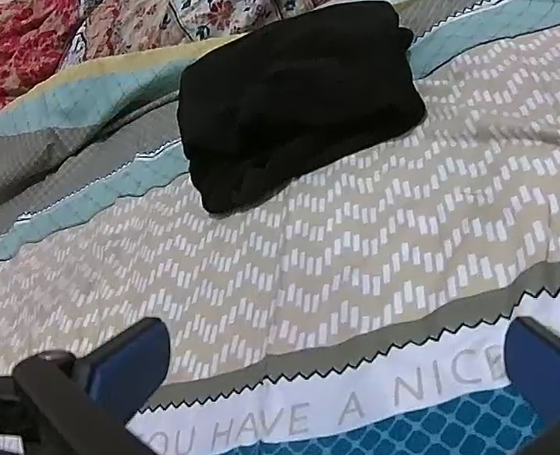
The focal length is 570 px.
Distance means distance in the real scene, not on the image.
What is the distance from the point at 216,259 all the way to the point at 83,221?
256 millimetres

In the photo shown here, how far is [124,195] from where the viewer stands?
0.597 m

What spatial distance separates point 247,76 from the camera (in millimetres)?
481

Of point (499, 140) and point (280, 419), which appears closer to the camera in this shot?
point (280, 419)

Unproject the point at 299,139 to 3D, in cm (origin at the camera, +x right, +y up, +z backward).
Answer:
(1.5, 6.8, -44.6)

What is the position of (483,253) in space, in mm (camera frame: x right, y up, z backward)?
(103, -14, -281)

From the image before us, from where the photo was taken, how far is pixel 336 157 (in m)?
0.442

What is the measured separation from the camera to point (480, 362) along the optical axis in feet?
0.779

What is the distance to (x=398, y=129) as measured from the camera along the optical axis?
416 mm

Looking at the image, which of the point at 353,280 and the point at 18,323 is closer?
the point at 353,280

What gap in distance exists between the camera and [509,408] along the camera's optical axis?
21.7cm

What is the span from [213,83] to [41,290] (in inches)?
10.26

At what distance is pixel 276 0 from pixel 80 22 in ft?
1.540

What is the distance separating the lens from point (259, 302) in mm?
363

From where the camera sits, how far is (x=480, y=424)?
0.217m

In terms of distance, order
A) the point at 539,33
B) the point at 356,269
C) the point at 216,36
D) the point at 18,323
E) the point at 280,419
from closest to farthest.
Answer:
the point at 280,419
the point at 356,269
the point at 539,33
the point at 18,323
the point at 216,36

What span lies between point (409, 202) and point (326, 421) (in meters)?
0.151

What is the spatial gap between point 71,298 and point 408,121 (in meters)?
0.309

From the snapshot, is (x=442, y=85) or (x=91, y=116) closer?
(x=442, y=85)

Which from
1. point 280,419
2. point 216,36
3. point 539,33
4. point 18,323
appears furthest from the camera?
point 216,36

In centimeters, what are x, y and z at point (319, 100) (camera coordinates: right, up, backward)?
(3.0, 9.6, -43.2)

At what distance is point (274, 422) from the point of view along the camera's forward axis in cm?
27.8

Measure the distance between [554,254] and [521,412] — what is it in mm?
80
